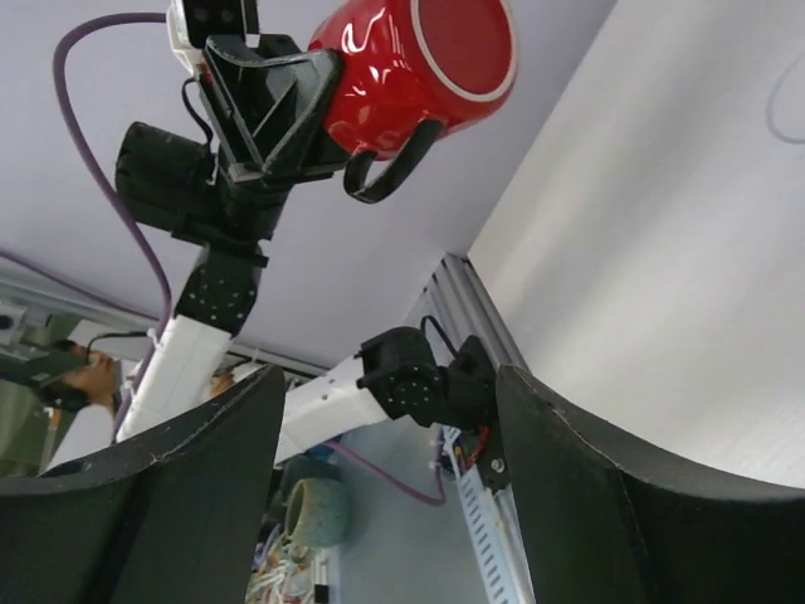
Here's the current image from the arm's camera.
Give the along-axis distance from the fingertip plane to the red cup seen at (421, 63). [m] Return JSON.
Answer: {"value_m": 0.140}
Is the red cup seen at (421, 63) left or right of the robot hand? Return JSON.
Answer: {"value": "right"}
